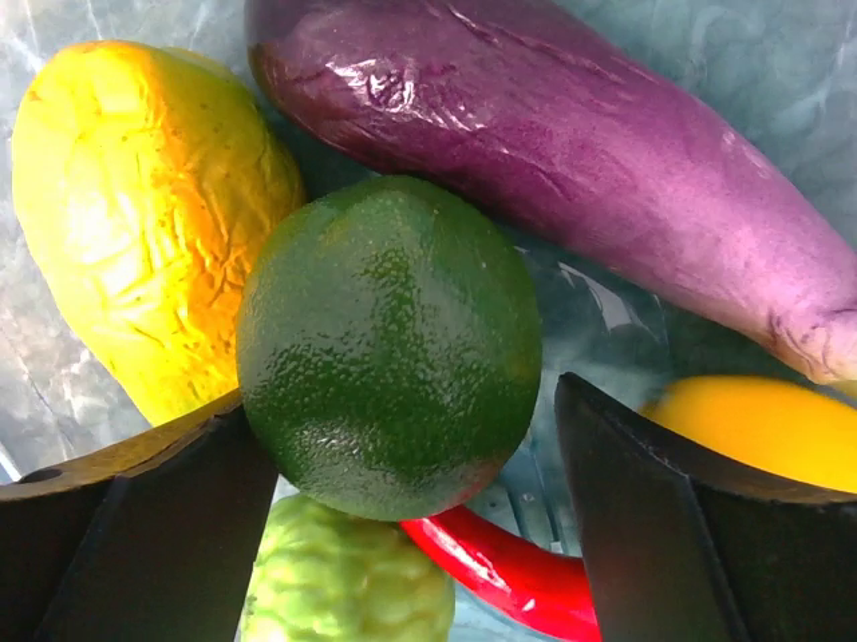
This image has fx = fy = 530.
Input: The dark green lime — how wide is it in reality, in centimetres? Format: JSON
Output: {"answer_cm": 5.8}
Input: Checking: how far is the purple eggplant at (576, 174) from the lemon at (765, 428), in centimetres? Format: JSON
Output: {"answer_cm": 6.9}
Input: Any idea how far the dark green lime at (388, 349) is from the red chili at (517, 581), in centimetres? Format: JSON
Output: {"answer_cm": 9.9}
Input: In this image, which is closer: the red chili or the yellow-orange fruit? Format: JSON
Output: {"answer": "yellow-orange fruit"}
